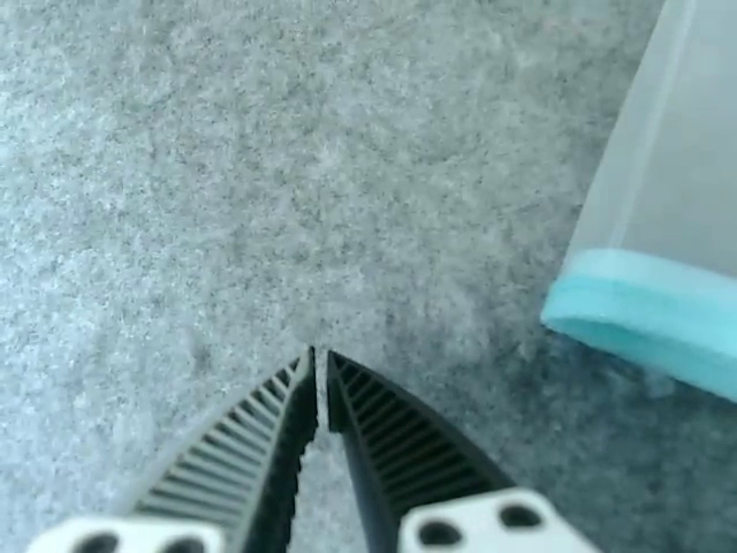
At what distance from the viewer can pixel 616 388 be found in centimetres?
14.2

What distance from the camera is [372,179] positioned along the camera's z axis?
0.561 feet

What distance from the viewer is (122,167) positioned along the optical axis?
19.7 cm

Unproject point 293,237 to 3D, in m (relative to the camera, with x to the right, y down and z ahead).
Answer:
(-0.025, -0.014, 0.175)

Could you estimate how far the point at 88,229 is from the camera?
196 millimetres

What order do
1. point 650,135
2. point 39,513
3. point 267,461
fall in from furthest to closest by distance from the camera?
1. point 39,513
2. point 650,135
3. point 267,461

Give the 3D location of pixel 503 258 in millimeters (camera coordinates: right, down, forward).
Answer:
(41, -6, 156)

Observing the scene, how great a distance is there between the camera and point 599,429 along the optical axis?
141 mm

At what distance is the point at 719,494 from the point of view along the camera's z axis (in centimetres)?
13.1

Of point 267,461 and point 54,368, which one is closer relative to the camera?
point 267,461

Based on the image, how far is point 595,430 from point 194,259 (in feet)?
0.452

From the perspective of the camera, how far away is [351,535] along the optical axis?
6.18 inches

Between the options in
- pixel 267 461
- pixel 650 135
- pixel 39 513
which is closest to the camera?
pixel 267 461

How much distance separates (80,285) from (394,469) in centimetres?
15.3

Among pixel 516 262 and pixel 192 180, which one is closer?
pixel 516 262

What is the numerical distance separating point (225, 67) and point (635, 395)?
0.571 feet

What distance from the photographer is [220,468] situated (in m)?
0.091

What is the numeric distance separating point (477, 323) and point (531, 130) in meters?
0.062

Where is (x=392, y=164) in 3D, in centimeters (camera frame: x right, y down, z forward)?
(0.8, -3.8, 17.0)

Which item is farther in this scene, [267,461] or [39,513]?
[39,513]

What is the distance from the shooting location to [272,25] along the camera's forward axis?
19.1cm

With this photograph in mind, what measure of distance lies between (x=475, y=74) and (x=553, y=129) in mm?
32

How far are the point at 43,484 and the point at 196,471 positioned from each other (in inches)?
5.11
